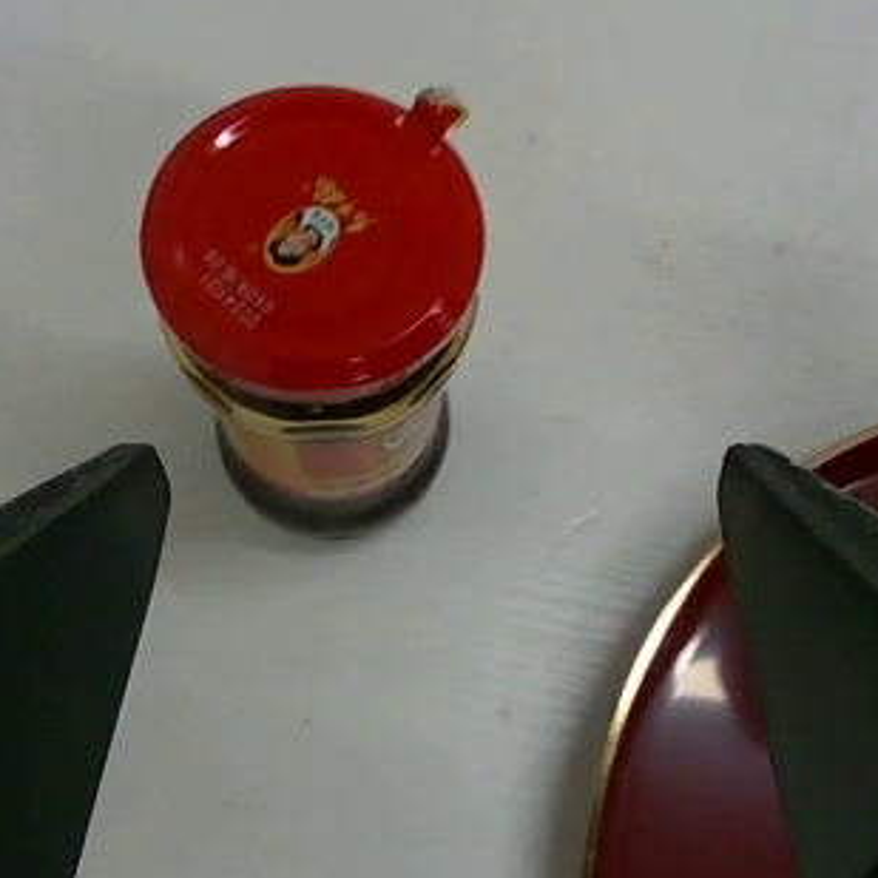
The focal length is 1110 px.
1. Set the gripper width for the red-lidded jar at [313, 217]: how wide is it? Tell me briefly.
That'd be about 5.8 cm.
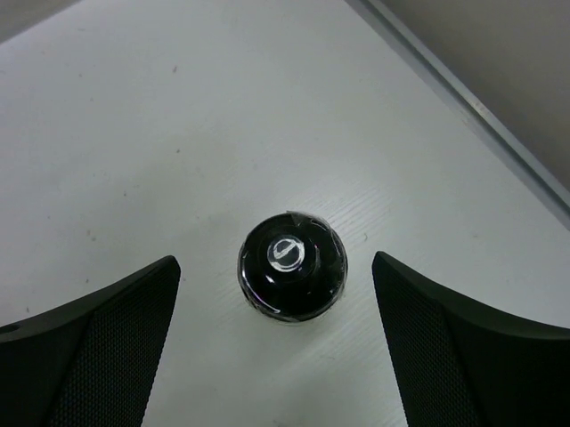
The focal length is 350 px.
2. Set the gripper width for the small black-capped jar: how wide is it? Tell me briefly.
That'd be about 5.6 cm.
